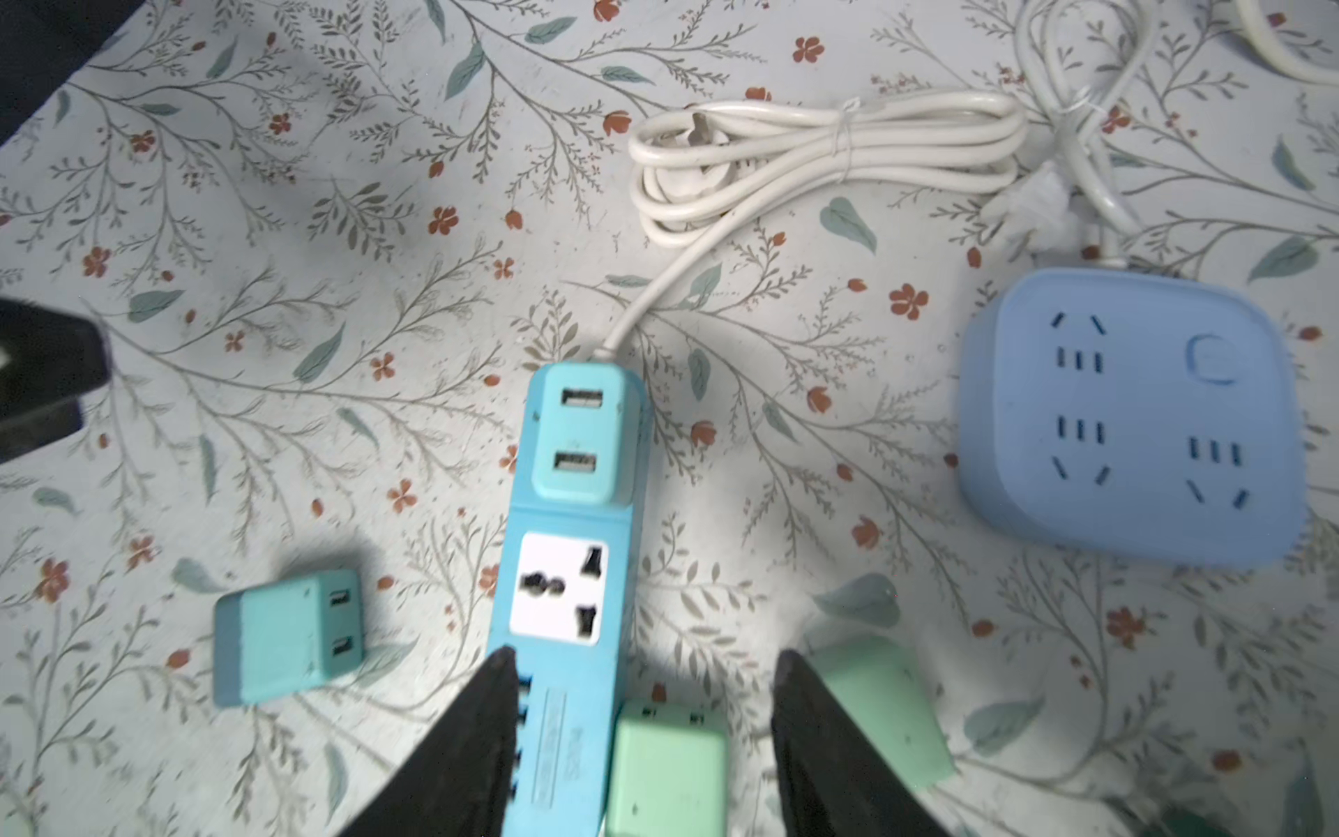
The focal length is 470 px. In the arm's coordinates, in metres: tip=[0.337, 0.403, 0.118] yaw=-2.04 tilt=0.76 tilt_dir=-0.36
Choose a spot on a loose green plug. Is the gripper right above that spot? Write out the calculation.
Loose green plug: pixel (667, 768)
Where the gripper would land: (666, 612)
Offset right in the picture ~ 0.000 m
Offset up in the picture ~ -0.045 m
Picture right, in the arm's axes = (cos(yaw), sin(yaw)) = (cos(-2.04), sin(-2.04)) = (-0.452, -0.892)
Picture up, in the arm's axes = (-sin(yaw), cos(yaw)) = (0.892, -0.452)
Move = offset right * picture right + offset up * picture up = 0.000 * (-0.452, -0.892) + (-0.045) * (0.892, -0.452) = (-0.040, 0.020) m
New position = tip + move = (0.337, 0.403) + (-0.040, 0.020) = (0.297, 0.423) m
Length of the move = sqrt((-0.040)**2 + 0.020**2) = 0.045 m
Lined up (within 0.02 m)? 0.045 >= 0.02, so no
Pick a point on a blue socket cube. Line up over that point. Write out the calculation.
Blue socket cube: pixel (1130, 421)
Where the gripper would land: (666, 612)
Offset right in the picture ~ 0.168 m
Offset up in the picture ~ 0.063 m
Picture right, in the arm's axes = (cos(yaw), sin(yaw)) = (cos(-2.04), sin(-2.04)) = (-0.452, -0.892)
Picture up, in the arm's axes = (-sin(yaw), cos(yaw)) = (0.892, -0.452)
Move = offset right * picture right + offset up * picture up = 0.168 * (-0.452, -0.892) + 0.063 * (0.892, -0.452) = (-0.020, -0.178) m
New position = tip + move = (0.337, 0.403) + (-0.020, -0.178) = (0.317, 0.225) m
Length of the move = sqrt((-0.020)**2 + (-0.178)**2) = 0.179 m
Already lined up (within 0.02 m)? 0.179 >= 0.02, so no
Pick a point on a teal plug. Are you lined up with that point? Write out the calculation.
Teal plug: pixel (576, 435)
Where the gripper would land: (666, 612)
Offset right in the picture ~ -0.022 m
Offset up in the picture ~ 0.054 m
Picture right, in the arm's axes = (cos(yaw), sin(yaw)) = (cos(-2.04), sin(-2.04)) = (-0.452, -0.892)
Picture up, in the arm's axes = (-sin(yaw), cos(yaw)) = (0.892, -0.452)
Move = offset right * picture right + offset up * picture up = -0.022 * (-0.452, -0.892) + 0.054 * (0.892, -0.452) = (0.058, -0.005) m
New position = tip + move = (0.337, 0.403) + (0.058, -0.005) = (0.395, 0.398) m
Length of the move = sqrt(0.058**2 + (-0.005)**2) = 0.058 m
Lined up (within 0.02 m)? 0.058 >= 0.02, so no
